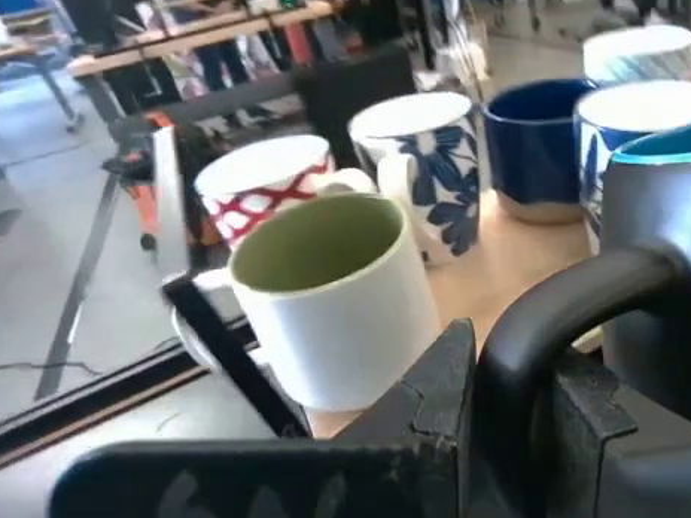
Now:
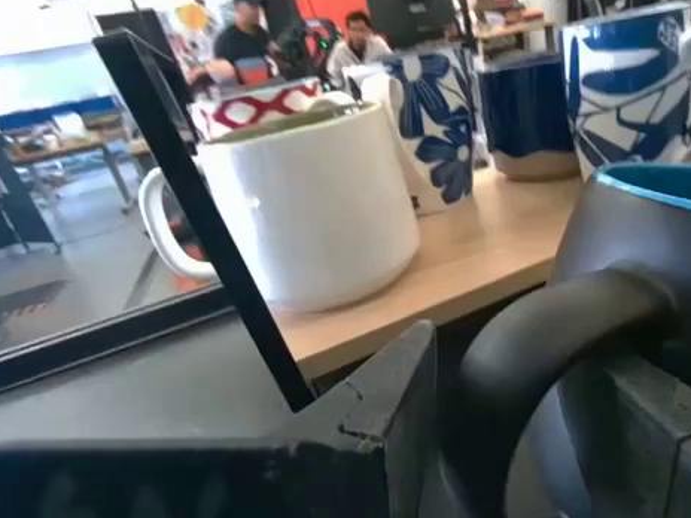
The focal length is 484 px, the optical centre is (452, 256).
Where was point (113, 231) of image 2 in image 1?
[62, 152]
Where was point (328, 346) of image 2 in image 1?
hidden
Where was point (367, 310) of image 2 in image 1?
hidden
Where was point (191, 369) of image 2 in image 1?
[226, 432]
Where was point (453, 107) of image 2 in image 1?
[464, 172]
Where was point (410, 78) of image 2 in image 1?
[424, 152]
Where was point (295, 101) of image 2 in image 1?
[310, 184]
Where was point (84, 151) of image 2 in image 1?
[10, 59]
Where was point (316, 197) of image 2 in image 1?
[356, 335]
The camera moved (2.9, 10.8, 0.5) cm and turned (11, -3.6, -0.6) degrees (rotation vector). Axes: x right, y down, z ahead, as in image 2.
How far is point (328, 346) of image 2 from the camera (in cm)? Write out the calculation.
Match in image 1: hidden, so can't triangulate
Depth by eye ≈ 21.4 cm
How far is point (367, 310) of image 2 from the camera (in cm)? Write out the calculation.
Match in image 1: hidden, so can't triangulate
Depth by eye ≈ 23.7 cm
